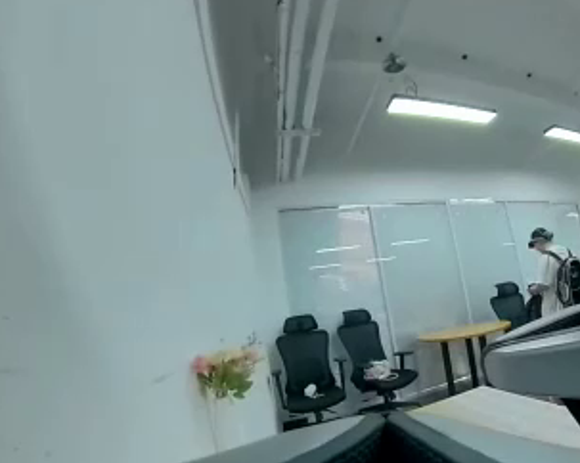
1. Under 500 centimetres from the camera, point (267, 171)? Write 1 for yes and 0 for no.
1
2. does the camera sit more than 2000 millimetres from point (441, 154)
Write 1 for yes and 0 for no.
1
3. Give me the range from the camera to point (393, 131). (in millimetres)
3590 millimetres or so.
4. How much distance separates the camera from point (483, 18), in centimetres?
Looks like 215.6 centimetres.
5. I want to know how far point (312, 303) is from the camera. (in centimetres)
I'd say 308.5 centimetres.
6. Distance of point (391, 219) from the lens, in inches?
The camera is 133.9 inches from point (391, 219).
